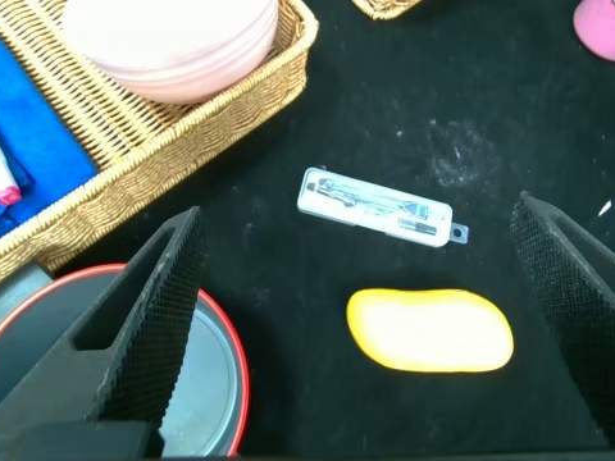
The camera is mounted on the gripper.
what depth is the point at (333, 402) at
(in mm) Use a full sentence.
From the viewpoint of this photo, the point at (333, 402) is 296 mm away.
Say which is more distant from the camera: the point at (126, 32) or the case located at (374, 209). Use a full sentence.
Of the point at (126, 32) and the case located at (374, 209), the camera is farther from the case located at (374, 209).
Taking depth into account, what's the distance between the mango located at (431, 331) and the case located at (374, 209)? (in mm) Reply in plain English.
Straight-line distance, the mango located at (431, 331) to the case located at (374, 209): 106 mm.
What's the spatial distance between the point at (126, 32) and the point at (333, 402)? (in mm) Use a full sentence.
The straight-line distance between the point at (126, 32) and the point at (333, 402) is 281 mm.
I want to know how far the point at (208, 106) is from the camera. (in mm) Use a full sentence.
From the viewpoint of this photo, the point at (208, 106) is 278 mm away.
